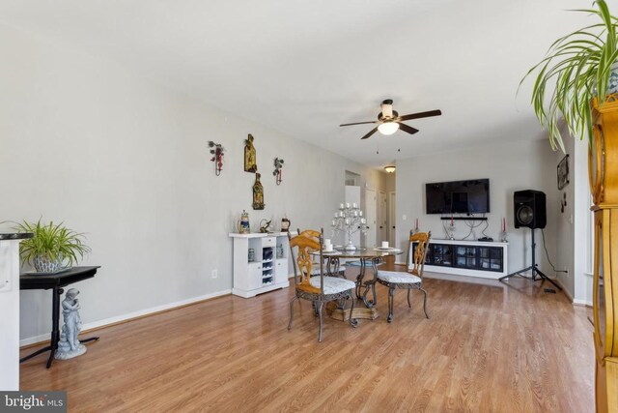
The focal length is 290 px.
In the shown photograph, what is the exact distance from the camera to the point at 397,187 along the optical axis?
22.5 feet

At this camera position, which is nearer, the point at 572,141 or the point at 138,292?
the point at 138,292

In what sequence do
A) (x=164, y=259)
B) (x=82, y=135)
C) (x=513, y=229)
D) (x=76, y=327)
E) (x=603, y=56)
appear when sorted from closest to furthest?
(x=603, y=56), (x=76, y=327), (x=82, y=135), (x=164, y=259), (x=513, y=229)

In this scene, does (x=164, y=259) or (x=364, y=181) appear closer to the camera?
(x=164, y=259)

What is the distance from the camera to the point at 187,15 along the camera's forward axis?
222 centimetres

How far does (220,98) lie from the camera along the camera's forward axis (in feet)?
12.1

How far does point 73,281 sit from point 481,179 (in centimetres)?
634

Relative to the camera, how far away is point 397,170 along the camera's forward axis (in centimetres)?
690

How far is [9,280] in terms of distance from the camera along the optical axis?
1.62 metres

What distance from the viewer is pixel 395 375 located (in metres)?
2.04

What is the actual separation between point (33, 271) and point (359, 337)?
2.79 m

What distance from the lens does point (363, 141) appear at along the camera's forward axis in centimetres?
557

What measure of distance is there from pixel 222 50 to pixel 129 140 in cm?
139

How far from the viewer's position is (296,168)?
5.42 m

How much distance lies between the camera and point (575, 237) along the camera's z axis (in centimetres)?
378

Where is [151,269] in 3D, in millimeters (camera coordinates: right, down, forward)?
(-1750, 696, 3268)

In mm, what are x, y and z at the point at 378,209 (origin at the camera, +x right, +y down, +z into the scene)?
(2009, 84, 8578)

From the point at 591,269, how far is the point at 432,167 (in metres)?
3.31

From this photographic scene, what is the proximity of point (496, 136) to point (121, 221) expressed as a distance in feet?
19.0

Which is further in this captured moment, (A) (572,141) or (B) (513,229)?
(B) (513,229)

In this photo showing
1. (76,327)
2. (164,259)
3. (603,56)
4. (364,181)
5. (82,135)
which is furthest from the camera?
(364,181)

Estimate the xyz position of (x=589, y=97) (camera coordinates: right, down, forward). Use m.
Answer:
(1.14, -0.44, 1.20)

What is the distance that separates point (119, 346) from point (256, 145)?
10.2 ft
